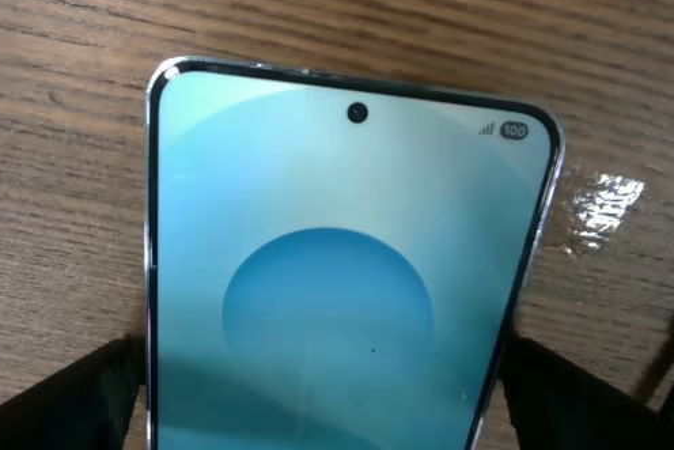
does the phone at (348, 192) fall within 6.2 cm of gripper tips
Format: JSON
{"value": true}
